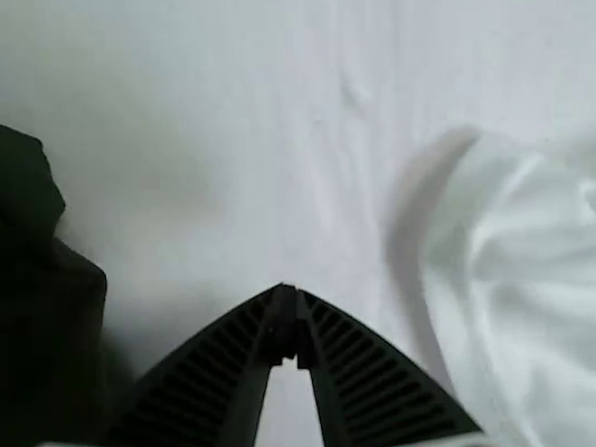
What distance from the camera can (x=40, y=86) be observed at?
14.9cm

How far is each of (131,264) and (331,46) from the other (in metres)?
0.09

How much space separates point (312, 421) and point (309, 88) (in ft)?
0.39

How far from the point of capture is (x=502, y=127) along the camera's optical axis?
0.469ft

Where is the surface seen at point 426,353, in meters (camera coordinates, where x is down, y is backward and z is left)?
(0.045, -0.171, -0.044)

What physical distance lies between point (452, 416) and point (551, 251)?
0.09 metres

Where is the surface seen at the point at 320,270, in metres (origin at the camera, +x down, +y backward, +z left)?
(0.015, -0.163, -0.007)

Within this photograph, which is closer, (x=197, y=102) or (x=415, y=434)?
(x=415, y=434)

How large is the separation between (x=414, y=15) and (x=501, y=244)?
0.240 feet

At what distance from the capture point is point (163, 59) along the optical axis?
0.14m

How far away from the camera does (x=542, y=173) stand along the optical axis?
14.7 cm

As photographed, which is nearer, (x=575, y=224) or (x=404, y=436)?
(x=404, y=436)

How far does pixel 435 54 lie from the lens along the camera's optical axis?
0.451 feet

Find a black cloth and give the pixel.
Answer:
(13, 294)

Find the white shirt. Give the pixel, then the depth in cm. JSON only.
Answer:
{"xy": [544, 329], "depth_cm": 16.5}

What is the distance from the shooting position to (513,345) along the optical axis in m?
0.17

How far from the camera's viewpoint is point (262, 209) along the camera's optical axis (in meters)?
0.16

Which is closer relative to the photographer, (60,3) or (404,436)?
(404,436)

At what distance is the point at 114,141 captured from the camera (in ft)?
0.50
